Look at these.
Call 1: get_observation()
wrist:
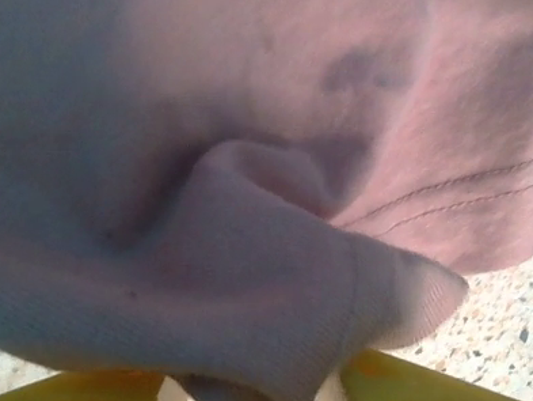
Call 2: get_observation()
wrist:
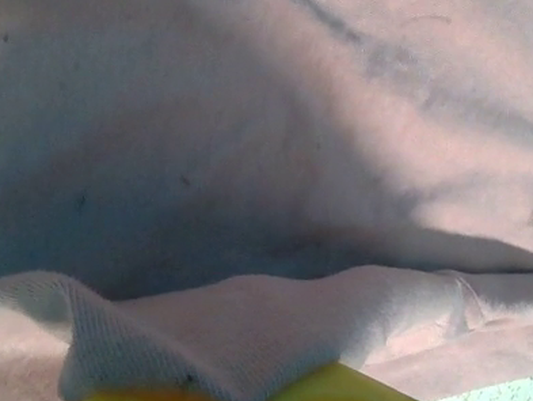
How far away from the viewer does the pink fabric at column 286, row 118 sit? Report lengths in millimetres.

182 mm

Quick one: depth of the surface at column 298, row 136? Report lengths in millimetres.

188 mm

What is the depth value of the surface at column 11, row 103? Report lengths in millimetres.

136 mm

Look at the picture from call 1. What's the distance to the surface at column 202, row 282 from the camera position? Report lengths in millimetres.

91 mm

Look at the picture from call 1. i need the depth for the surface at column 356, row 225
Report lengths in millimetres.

131 mm

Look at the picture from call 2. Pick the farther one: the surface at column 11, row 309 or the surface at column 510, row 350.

The surface at column 510, row 350

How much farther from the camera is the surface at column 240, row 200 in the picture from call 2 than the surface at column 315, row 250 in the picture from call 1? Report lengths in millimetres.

99 mm

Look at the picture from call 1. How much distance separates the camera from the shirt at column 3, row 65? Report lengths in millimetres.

95 mm

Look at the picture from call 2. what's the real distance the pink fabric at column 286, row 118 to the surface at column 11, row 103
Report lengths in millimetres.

88 mm

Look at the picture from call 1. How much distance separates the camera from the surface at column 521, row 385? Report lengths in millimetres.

178 mm

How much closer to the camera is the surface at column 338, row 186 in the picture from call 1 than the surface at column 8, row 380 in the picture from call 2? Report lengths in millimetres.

29 mm

